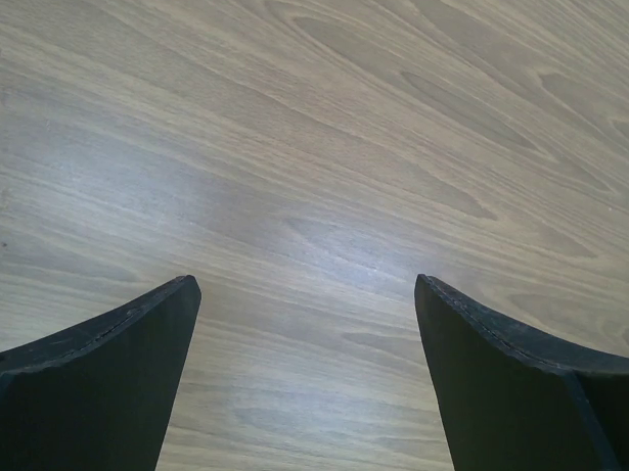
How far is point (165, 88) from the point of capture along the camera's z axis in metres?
0.262

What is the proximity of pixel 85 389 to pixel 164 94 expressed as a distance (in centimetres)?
22.4

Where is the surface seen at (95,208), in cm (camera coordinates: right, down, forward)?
(-13.3, -1.6, 24.4)

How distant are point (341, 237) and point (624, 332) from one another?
1.087 ft

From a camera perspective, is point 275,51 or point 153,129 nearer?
point 153,129

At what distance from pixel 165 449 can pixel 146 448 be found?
0.548ft

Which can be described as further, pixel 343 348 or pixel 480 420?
pixel 343 348

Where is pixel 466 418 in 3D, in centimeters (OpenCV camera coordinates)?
(3.9, 4.7, 10.1)

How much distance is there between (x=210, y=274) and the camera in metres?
0.265

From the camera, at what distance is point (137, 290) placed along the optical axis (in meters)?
0.249

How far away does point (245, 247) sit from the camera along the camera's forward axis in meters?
0.274

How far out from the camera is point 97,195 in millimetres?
245

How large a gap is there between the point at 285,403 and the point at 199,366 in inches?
2.58

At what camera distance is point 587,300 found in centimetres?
38.5

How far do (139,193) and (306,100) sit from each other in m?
0.134

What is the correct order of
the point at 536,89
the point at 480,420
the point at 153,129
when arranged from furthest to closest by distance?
the point at 536,89 → the point at 153,129 → the point at 480,420

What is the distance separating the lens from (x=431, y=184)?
1.078 feet

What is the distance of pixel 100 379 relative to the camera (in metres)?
0.087

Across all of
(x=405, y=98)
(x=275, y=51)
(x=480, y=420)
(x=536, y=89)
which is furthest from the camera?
(x=536, y=89)

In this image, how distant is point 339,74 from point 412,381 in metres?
0.246

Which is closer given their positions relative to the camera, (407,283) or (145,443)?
(145,443)

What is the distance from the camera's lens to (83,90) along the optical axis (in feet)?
0.805

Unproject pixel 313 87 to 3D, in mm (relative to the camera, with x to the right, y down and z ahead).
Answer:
(-1, -110, 297)
